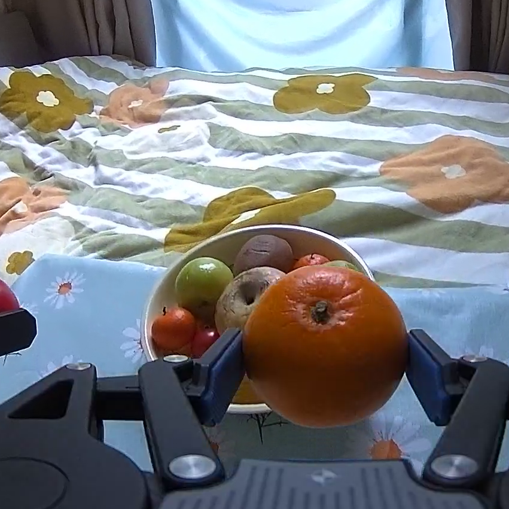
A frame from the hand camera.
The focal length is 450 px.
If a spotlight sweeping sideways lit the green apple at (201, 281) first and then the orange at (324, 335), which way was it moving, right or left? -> right
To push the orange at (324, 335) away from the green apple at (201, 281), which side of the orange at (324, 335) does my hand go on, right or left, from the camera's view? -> left
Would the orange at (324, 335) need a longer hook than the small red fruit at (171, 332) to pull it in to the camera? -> no
